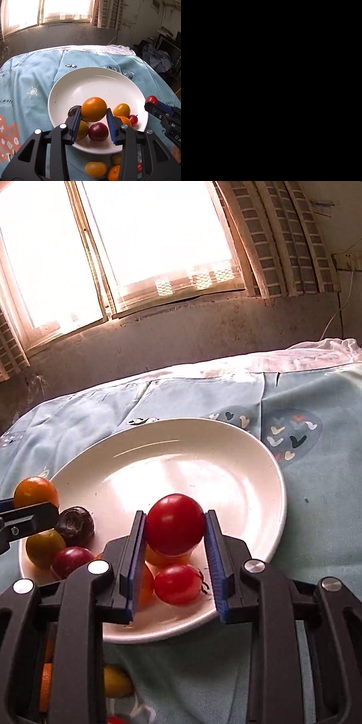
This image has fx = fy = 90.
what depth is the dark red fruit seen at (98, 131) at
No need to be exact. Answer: About 14 centimetres
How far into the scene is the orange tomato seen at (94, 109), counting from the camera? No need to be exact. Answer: About 11 centimetres
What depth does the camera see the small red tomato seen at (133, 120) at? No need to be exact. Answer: About 17 centimetres
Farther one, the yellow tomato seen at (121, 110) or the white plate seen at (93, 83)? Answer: The white plate
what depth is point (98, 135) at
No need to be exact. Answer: About 14 centimetres
